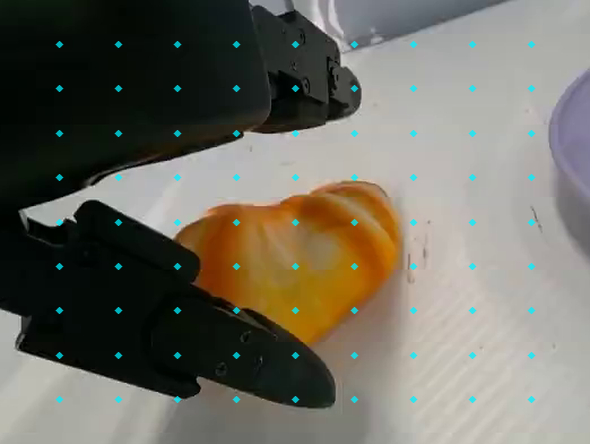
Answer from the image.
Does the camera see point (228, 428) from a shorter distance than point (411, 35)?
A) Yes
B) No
A) Yes
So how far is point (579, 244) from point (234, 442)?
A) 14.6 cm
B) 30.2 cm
A) 14.6 cm
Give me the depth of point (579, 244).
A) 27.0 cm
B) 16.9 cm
B) 16.9 cm
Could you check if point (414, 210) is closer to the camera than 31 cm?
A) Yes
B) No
A) Yes
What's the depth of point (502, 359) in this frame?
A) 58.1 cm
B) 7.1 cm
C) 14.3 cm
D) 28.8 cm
C) 14.3 cm
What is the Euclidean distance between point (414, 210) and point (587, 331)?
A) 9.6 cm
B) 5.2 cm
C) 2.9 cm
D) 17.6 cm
A) 9.6 cm
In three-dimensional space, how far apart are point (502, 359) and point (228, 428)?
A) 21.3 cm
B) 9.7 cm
B) 9.7 cm
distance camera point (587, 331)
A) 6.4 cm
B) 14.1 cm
B) 14.1 cm
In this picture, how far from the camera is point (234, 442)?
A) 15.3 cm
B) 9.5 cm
A) 15.3 cm
